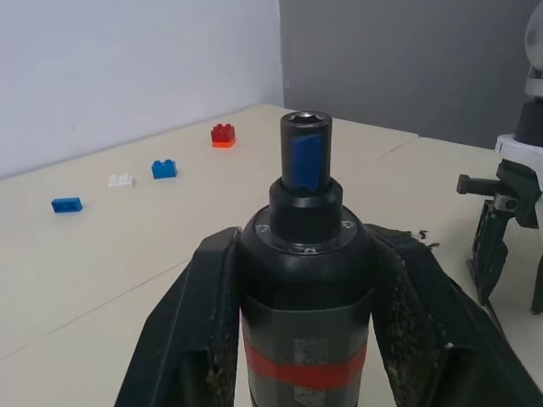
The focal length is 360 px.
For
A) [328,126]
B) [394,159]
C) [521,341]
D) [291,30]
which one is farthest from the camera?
[291,30]

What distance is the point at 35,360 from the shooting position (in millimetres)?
244

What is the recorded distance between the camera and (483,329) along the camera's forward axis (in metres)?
0.061

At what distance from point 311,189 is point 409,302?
2.9 cm

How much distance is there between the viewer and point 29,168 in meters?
0.578

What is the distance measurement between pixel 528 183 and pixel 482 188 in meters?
0.029

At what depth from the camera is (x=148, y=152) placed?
59.5 centimetres

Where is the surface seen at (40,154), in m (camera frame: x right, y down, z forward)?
(-0.377, -0.080, 0.590)

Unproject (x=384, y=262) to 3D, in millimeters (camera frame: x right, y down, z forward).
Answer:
(24, 13, 78)

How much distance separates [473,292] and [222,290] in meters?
0.257

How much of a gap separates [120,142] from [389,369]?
68.7 cm

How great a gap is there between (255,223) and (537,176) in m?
0.200

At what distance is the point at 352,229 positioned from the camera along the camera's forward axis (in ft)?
0.268

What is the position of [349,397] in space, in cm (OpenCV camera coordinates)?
(2.0, 4.9, 9.1)

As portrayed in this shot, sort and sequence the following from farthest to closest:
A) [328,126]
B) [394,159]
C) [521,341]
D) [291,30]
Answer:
[291,30] > [394,159] > [521,341] > [328,126]

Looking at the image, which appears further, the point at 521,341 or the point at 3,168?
the point at 3,168

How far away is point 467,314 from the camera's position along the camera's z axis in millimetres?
62

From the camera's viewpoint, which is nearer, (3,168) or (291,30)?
(3,168)

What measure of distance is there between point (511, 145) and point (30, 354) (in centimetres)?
34.6

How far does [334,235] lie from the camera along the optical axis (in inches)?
3.08

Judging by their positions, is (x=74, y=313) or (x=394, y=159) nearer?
(x=74, y=313)

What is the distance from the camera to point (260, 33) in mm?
810

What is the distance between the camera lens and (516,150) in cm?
22.0
